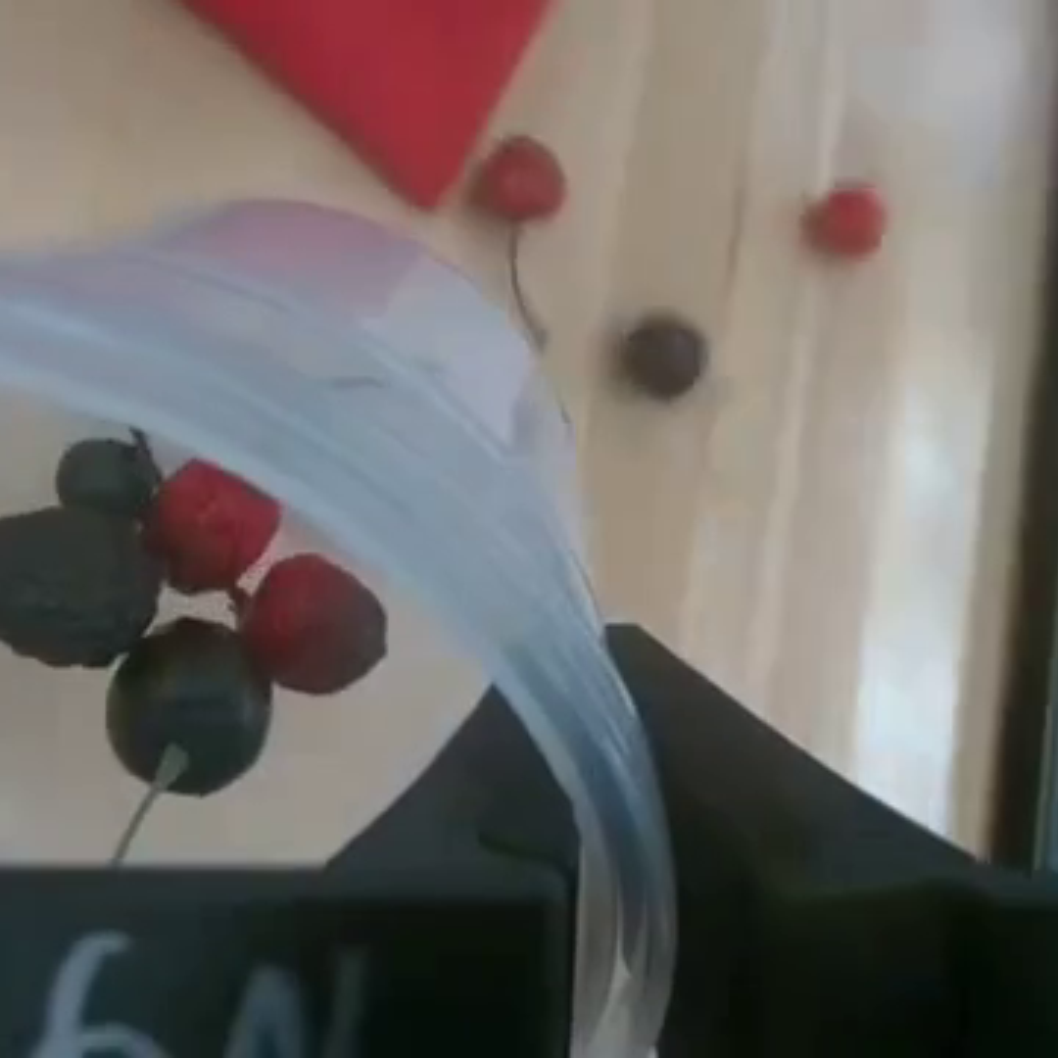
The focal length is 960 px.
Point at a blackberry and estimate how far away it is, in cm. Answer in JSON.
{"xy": [54, 574], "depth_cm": 12.9}
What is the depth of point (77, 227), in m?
0.20
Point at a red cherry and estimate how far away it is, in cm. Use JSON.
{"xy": [210, 527], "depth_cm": 13.5}
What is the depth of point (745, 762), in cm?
7.3
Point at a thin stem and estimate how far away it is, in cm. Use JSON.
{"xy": [171, 765], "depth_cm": 13.6}
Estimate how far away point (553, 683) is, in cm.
8.0
